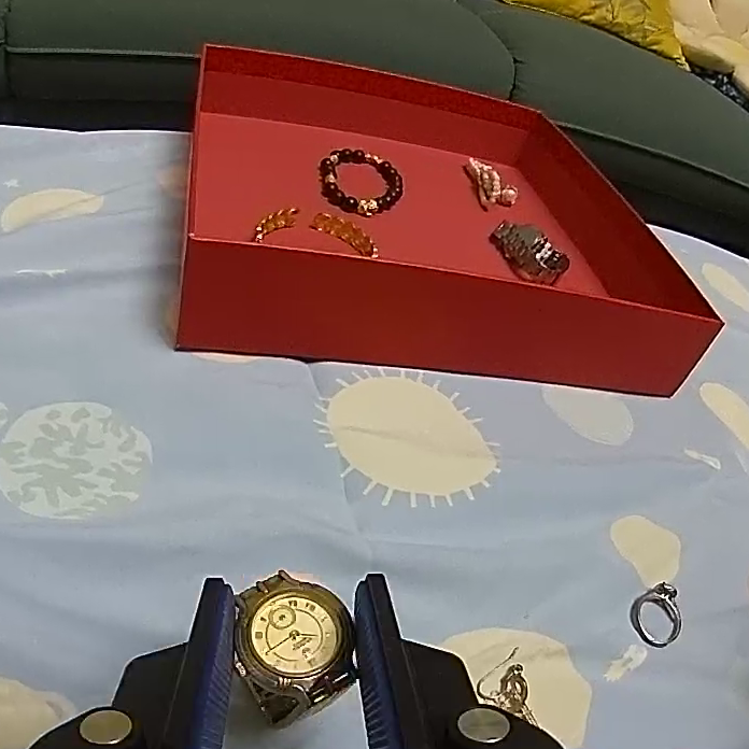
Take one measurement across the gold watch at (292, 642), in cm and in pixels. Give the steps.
Real size ~ 2.6 cm
Opposite edges: (256, 582), (329, 702)
Size in pixels = sqrt((329 - 256)**2 + (702 - 582)**2) = 140 px
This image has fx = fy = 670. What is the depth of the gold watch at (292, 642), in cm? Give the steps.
Depth = focal length * real size / size in pixels = 670 * 2.6 / 140 = 12.4 cm
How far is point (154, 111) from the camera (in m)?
0.81
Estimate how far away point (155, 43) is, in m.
0.72
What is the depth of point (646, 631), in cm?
20.0
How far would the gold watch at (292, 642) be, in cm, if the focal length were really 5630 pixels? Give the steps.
Depth = focal length * real size / size in pixels = 5630 * 2.6 / 140 = 104.6 cm
